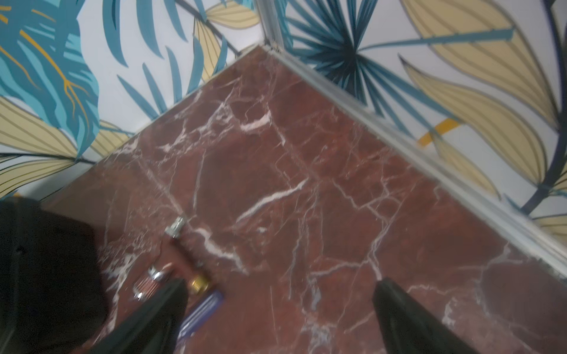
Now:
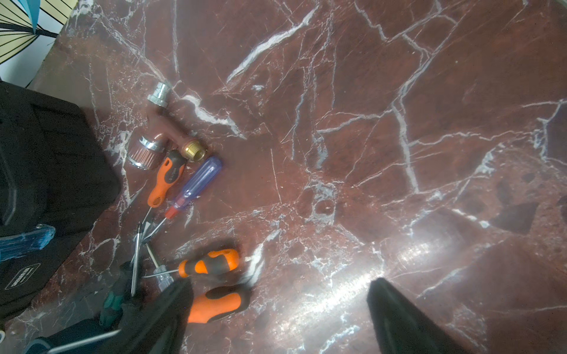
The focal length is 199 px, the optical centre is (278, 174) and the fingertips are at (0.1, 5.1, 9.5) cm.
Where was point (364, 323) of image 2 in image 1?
out of view
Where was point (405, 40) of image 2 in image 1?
[369, 209]
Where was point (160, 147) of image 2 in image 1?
[165, 276]
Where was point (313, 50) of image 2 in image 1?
[305, 207]
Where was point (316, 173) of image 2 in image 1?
[311, 315]
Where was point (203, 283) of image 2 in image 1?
out of view
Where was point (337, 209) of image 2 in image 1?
out of view
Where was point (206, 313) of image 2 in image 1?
out of view
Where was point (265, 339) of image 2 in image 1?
out of view
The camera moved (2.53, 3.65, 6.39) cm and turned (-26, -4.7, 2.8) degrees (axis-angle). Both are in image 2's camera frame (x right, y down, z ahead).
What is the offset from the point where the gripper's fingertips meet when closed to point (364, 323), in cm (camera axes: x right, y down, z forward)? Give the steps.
In image 1: out of view, so can't triangulate
Depth ≈ 20.2 cm
Right of the camera ≈ 8.8 cm
Down from the camera ≈ 14.1 cm
From the fingertips = (right, down, depth) - fingertips = (8.8, 14.1, 20.2) - (0.1, 5.1, 9.5) = (8.7, 9.0, 10.7) cm
Between the fingers? no
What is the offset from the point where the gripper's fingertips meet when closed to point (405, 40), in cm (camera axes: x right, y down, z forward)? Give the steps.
In image 1: (369, 209)
Lens distortion: small, but non-square pixels can throw off triangulation
Depth ≈ 19.1 cm
Right of the camera ≈ 12.1 cm
Down from the camera ≈ -12.1 cm
From the fingertips = (right, down, depth) - fingertips = (12.1, -12.1, 19.1) - (0.1, 5.1, 9.5) = (12.0, -17.2, 9.6) cm
Between the fingers? no
